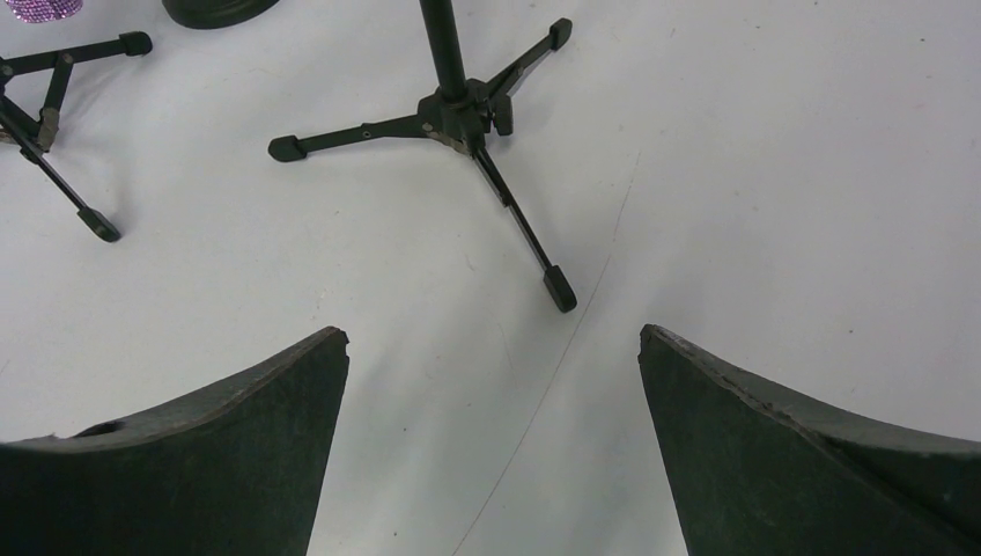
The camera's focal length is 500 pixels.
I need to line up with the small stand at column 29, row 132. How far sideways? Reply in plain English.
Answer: The TCP must translate sideways to align with the small stand at column 29, row 132, by 30.7 centimeters to the left.
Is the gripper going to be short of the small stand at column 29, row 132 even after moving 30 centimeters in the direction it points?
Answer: nope
